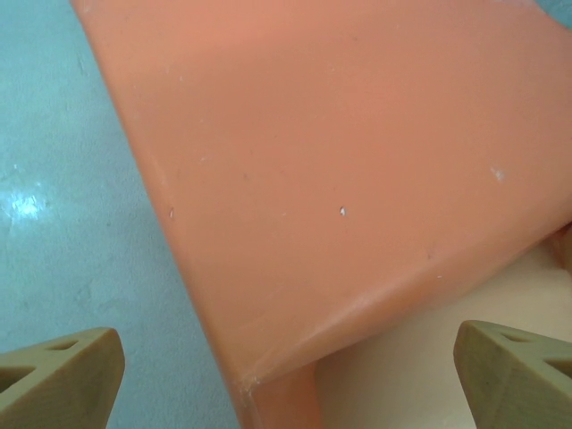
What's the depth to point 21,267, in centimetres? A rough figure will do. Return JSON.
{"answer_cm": 17}
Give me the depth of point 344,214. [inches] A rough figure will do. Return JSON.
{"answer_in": 4}
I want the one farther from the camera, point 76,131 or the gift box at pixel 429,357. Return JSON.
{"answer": "point 76,131"}
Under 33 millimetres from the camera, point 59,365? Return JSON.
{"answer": false}
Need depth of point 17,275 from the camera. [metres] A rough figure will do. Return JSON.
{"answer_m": 0.17}
